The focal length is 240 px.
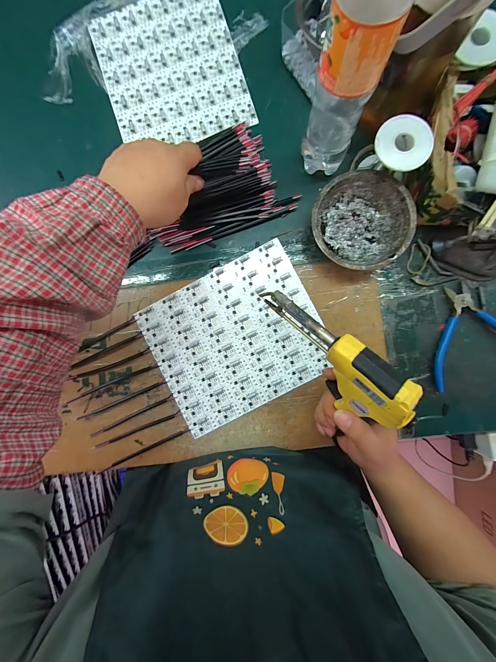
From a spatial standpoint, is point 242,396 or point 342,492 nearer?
point 342,492

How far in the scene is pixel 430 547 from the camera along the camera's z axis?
0.921 feet

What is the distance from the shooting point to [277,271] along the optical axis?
35.2 cm

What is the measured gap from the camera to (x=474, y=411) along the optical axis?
0.332 metres

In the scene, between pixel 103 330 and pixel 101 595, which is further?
pixel 103 330

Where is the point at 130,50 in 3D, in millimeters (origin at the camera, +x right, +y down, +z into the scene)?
(-177, -424, 367)

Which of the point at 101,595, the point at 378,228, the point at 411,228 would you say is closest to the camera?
the point at 101,595

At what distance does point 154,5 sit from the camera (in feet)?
1.199

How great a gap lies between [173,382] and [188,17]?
21.51 inches

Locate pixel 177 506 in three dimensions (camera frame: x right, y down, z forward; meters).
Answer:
(-0.077, 0.190, 0.264)

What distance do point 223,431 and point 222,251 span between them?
0.866 ft

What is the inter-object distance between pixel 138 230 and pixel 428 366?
40.0cm

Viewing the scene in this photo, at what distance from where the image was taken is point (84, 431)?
35.9 cm

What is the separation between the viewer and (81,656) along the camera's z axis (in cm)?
15.0

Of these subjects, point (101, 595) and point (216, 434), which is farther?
point (216, 434)

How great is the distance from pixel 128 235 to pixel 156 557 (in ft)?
0.931

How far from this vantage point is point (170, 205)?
249mm

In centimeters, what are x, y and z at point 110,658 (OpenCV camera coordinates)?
(-8.4, 20.1, 14.9)

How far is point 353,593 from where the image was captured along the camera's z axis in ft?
0.645

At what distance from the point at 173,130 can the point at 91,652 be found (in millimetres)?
547

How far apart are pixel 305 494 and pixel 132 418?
25.7 centimetres

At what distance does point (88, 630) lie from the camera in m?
0.164

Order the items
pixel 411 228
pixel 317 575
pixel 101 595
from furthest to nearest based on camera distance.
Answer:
pixel 411 228, pixel 317 575, pixel 101 595
